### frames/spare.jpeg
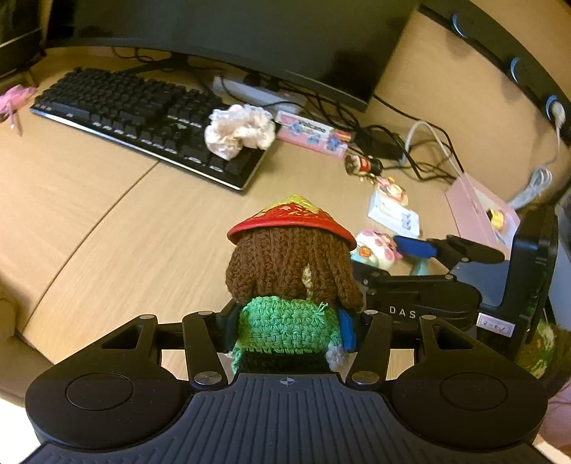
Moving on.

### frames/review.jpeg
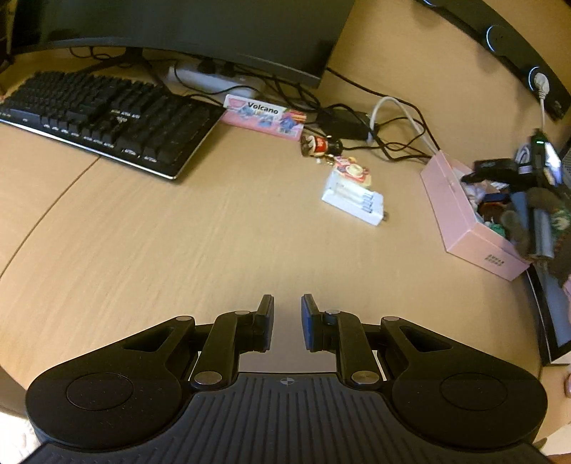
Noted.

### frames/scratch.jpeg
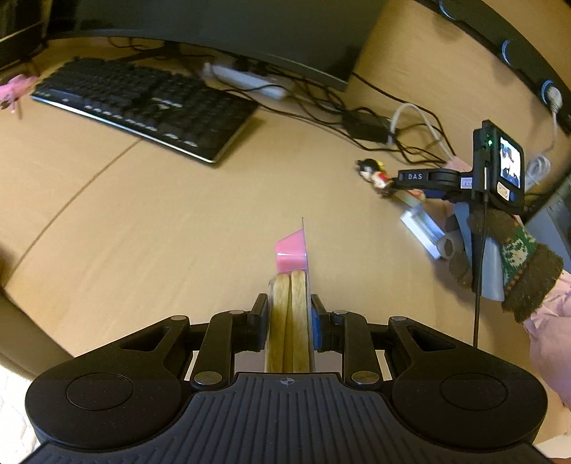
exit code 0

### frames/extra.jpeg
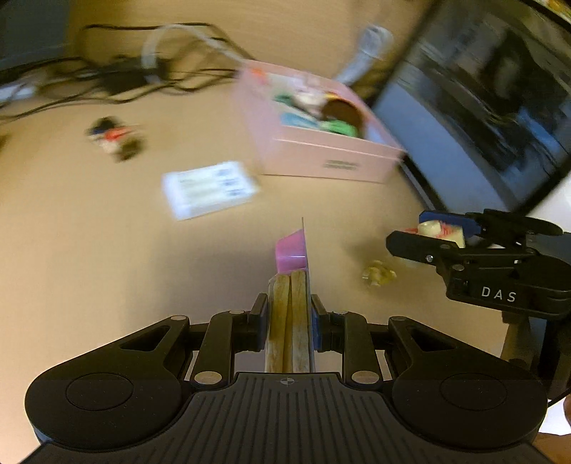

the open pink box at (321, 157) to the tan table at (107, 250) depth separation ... 12.1 cm.
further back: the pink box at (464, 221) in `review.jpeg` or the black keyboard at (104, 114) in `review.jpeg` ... The pink box.
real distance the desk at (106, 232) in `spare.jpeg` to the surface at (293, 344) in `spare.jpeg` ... 20.6 cm.
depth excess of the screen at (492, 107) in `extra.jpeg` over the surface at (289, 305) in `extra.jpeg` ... 13.3 cm.
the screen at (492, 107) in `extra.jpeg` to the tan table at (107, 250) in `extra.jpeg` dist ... 50.0 cm.
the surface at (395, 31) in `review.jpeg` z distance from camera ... 34.0 cm.
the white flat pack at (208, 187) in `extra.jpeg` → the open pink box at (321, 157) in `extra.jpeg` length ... 13.8 cm.
